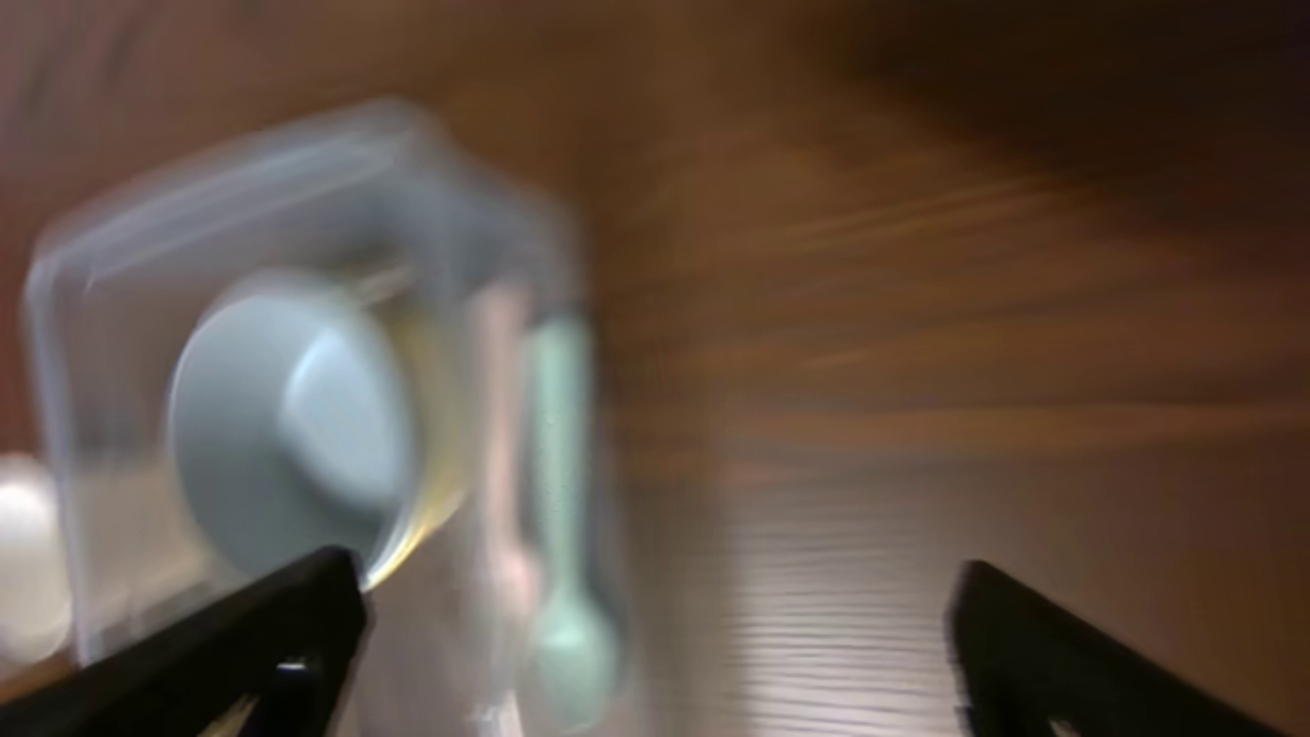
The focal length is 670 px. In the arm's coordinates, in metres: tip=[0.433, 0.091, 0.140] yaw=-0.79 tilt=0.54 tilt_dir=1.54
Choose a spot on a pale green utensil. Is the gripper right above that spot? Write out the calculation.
Pale green utensil: at (576, 641)
Going straight down, the gripper lands at: (812, 448)
Error right in the image ≈ -0.094 m
Error up in the image ≈ -0.087 m
Image right, in the arm's axes = (cos(yaw), sin(yaw)) = (cos(-0.79), sin(-0.79)) = (0.704, -0.710)
Image up, in the arm's axes = (-sin(yaw), cos(yaw)) = (0.710, 0.704)
Move = error right × image right + error up × image up = -0.094 × (0.704, -0.710) + (-0.087) × (0.710, 0.704) = (-0.128, 0.005) m
New position = tip + move = (0.433, 0.091) + (-0.128, 0.005) = (0.305, 0.096) m
Length of the move = √((-0.128)² + 0.005²) = 0.128 m
Lined up (within 0.02 m)? 0.128 ≥ 0.02, so no
